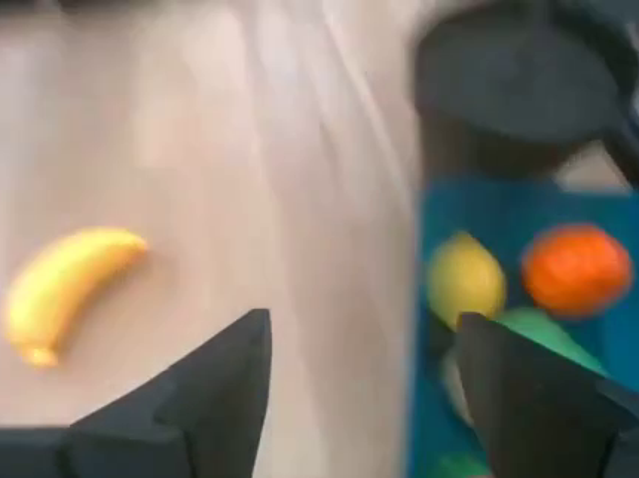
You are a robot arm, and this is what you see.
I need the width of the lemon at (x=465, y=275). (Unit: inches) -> Approximately 1.8 inches.
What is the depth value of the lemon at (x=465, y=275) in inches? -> Maybe 10.1 inches.
